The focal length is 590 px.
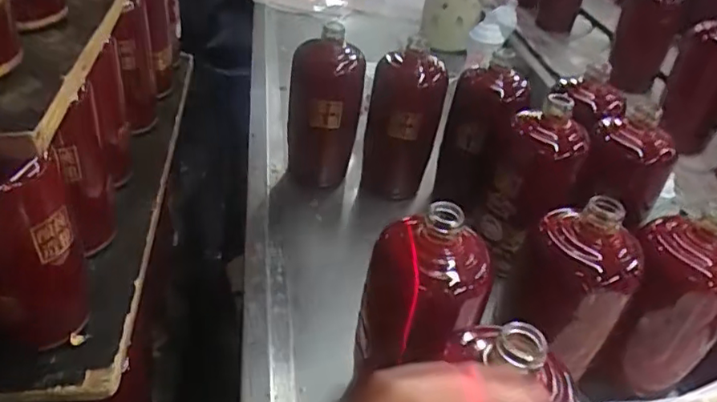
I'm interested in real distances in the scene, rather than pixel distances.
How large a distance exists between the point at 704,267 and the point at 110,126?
1.776 ft

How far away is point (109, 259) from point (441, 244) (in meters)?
0.325

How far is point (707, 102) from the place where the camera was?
2.671 feet

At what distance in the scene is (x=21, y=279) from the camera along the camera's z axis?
0.448m

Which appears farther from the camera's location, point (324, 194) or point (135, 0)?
point (324, 194)

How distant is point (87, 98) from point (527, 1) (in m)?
1.072

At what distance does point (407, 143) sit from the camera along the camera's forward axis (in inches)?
26.80

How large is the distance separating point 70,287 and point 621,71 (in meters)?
0.895

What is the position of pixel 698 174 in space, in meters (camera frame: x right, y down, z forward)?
(0.457, -0.036, 0.817)

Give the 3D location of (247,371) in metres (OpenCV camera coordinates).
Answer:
(-0.093, 0.143, 0.489)

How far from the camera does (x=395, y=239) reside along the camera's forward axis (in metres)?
0.413

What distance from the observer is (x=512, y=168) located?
0.591m

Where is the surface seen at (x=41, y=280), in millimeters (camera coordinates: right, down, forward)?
(-259, 65, 471)

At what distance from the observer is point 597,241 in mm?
421

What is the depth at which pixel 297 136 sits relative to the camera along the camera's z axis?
0.717 meters

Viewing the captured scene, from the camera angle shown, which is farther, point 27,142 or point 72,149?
point 72,149

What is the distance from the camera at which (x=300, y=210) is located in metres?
0.688

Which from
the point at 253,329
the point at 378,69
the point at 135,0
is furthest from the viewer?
the point at 378,69

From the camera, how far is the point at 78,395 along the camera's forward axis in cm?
42.4

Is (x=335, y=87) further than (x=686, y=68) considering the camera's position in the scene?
No

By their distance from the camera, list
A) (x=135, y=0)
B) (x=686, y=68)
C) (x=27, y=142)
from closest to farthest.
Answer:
1. (x=27, y=142)
2. (x=135, y=0)
3. (x=686, y=68)

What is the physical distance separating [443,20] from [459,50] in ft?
0.243

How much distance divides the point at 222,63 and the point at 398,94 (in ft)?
3.294
